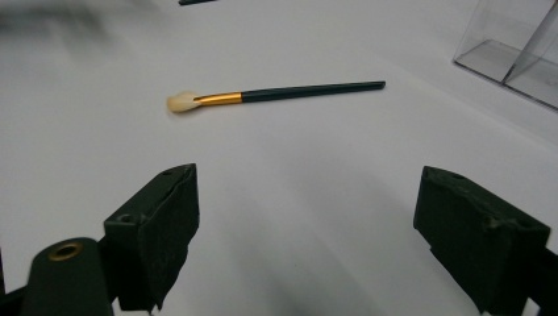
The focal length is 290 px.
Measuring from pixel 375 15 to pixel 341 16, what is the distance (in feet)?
0.113

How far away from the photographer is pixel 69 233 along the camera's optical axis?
150 millimetres

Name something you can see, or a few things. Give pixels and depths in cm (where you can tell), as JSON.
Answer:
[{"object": "clear organizer", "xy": [513, 53]}, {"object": "fluffy brush", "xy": [277, 94], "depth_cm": 20.8}]

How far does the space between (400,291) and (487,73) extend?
0.600 feet

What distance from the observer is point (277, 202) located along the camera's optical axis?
0.508ft

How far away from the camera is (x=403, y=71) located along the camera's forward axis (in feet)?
0.734

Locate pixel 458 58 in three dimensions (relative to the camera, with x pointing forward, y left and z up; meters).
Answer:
(0.224, -0.143, 0.080)

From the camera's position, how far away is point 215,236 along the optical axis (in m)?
0.144

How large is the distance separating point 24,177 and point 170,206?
0.549ft

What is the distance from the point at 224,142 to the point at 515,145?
17.8 centimetres

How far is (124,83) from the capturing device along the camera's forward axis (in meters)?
0.236

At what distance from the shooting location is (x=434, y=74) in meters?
0.219

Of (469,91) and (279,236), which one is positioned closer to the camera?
(279,236)

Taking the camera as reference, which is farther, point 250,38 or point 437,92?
point 250,38

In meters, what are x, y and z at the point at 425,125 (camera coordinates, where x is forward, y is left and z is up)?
(0.185, -0.096, 0.022)

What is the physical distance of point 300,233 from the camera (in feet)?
0.467

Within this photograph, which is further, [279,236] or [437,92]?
[437,92]

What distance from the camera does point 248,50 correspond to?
25.8 centimetres
